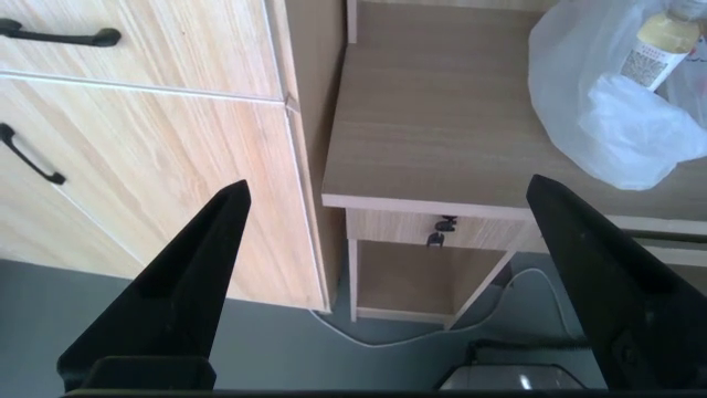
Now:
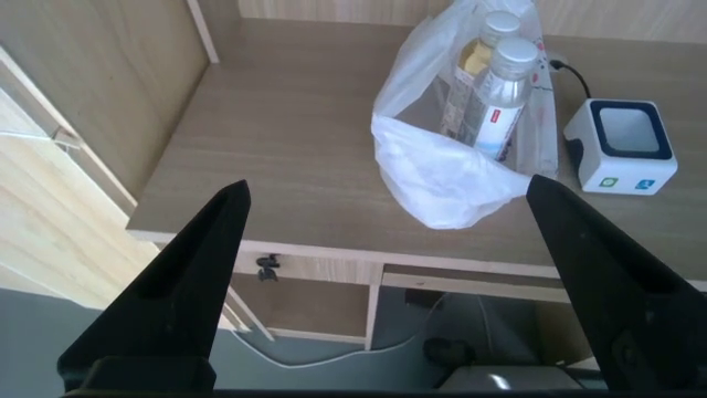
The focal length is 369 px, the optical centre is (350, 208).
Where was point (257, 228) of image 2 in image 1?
[443, 191]
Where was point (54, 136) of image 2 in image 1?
[286, 101]
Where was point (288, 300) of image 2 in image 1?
[374, 281]
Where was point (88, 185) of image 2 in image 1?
[285, 151]
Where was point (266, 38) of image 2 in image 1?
[392, 20]
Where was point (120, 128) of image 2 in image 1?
[311, 98]
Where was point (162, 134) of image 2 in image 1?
[324, 108]
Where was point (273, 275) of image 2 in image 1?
[441, 240]
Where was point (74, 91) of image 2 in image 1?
[301, 58]
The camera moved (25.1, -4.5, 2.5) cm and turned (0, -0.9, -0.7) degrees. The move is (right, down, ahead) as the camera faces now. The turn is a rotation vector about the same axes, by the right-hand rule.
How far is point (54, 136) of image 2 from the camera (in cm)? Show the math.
Same point in image 1: (286, 101)
Lens distortion: small
Without the rotation = (286, 101) rotated by (0, 0.9, 0.7) degrees = (293, 101)
Parallax in x = 293 - 54 = 239 px
Pixels from centre = 293 - 350 = -57 px
Depth = (focal length · move right - pixels from centre · move ahead) / parallax = (369 · 25.1 - (-57) · 2.5) / 239 = (9261.9 - (-142.5)) / 239 = 9404.4 / 239 = 39.3 cm
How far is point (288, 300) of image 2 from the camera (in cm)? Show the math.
Same point in image 1: (374, 281)
Lens distortion: small
Without the rotation = (374, 281) rotated by (0, 0.9, 0.7) degrees = (379, 281)
Parallax in x = 379 - 288 = 91 px
Pixels from centre = 379 - 350 = 29 px
Depth = (focal length · move right - pixels from centre · move ahead) / parallax = (369 · 25.1 - 29 · 2.5) / 91 = (9261.9 - 72.5) / 91 = 9189.4 / 91 = 101.0 cm
